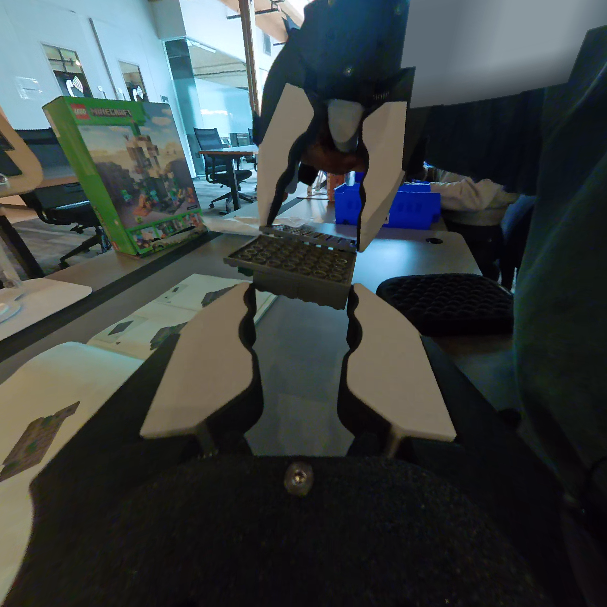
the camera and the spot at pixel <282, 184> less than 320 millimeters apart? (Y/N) Y
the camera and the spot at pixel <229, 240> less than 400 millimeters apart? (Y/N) N
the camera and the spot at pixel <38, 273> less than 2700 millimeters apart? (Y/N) Y
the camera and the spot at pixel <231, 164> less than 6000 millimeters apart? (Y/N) Y
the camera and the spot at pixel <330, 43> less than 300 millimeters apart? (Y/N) Y
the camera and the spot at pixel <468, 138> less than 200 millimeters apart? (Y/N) N
